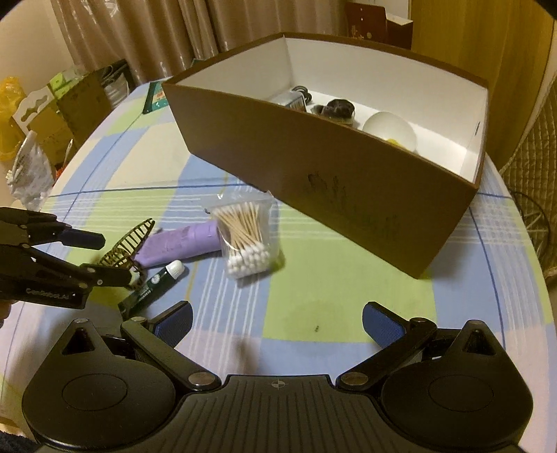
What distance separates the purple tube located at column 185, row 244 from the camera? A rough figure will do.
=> approx. 23cm
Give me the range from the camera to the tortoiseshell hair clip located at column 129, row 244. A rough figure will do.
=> approx. 26cm
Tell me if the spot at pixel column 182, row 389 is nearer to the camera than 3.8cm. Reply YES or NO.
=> NO
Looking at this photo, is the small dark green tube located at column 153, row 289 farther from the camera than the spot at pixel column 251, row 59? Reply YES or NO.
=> NO
